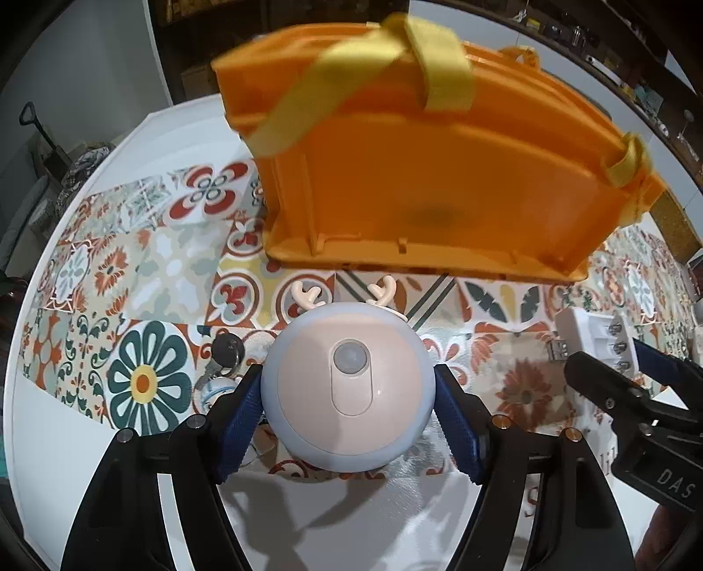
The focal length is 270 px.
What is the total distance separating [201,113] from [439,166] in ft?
1.54

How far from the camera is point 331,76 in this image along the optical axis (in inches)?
2.74

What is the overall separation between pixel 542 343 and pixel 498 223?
10.2 cm

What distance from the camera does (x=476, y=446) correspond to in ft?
0.22

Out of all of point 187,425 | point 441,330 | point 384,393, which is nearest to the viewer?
point 187,425

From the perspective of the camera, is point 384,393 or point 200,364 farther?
point 200,364

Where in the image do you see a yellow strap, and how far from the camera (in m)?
[351,74], 0.069 m

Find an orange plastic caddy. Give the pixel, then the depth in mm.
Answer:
(418,167), 120 mm

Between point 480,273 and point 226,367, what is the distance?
19.9cm

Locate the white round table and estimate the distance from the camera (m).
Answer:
(145, 128), 0.354 m

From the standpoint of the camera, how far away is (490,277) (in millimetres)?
197

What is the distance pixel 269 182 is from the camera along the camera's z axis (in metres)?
0.17

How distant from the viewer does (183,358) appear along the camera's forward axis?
0.524ft

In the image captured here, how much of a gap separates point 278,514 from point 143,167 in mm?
441

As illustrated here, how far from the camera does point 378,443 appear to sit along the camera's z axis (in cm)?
8.8

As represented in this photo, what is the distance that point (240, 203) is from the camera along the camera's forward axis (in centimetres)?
22.8

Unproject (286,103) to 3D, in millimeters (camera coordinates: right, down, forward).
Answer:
(-23, -72, 79)

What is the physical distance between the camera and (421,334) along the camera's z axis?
175 millimetres

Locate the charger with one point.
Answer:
[592, 333]

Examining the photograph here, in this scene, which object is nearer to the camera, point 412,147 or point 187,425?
point 187,425

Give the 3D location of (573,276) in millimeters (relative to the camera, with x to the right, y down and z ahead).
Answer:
(204, -20, 182)
